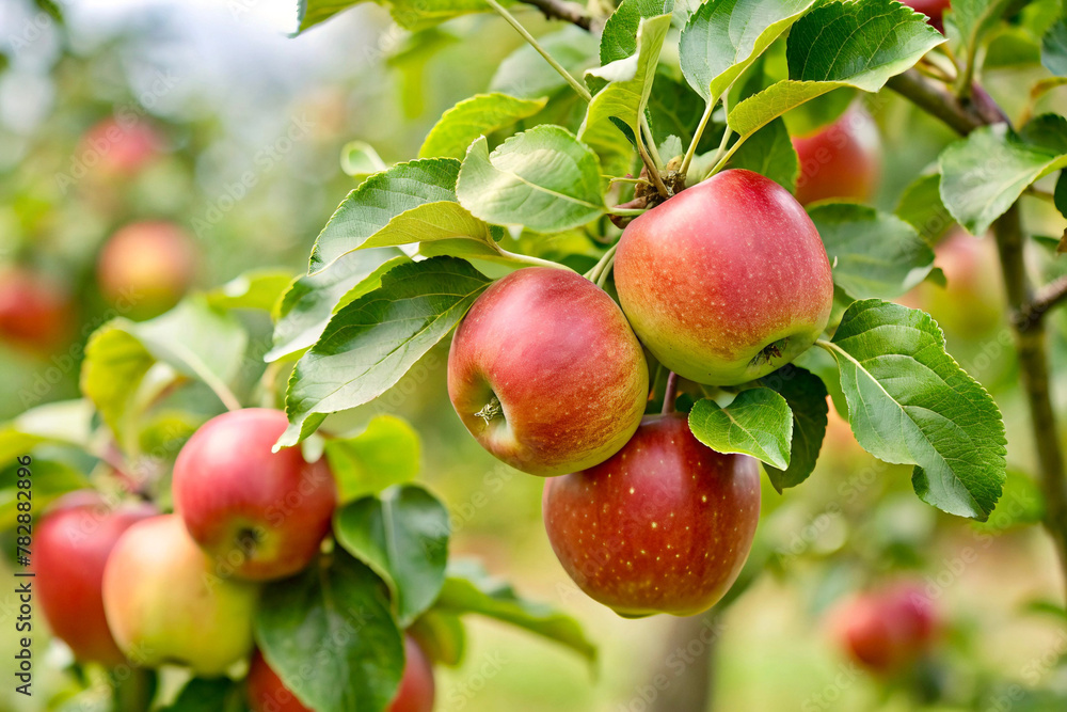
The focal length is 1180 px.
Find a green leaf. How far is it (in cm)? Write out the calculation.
Location: (920, 406)
Edges: (851, 305), (990, 510)
Size in pixels = sqrt((990 - 851)^2 + (510 - 305)^2) = 248 px
True size ≈ 8.1 cm
Distance = focal length * true size / size in pixels = 1180 * 8.1 / 248 = 38.5 cm
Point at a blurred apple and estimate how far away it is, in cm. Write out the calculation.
Location: (81, 569)
Edges: (77, 657), (83, 490)
Size in pixels = sqrt((83 - 77)^2 + (657 - 490)^2) = 167 px
True size ≈ 8.3 cm
Distance = focal length * true size / size in pixels = 1180 * 8.3 / 167 = 58.6 cm
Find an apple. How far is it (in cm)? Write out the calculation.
Location: (655, 521)
Edges: (555, 551), (758, 493)
Size in pixels = sqrt((758 - 555)^2 + (551 - 493)^2) = 211 px
True size ≈ 7.2 cm
Distance = focal length * true size / size in pixels = 1180 * 7.2 / 211 = 40.3 cm
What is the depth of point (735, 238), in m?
0.371
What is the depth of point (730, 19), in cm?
38.5
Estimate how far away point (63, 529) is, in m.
0.591
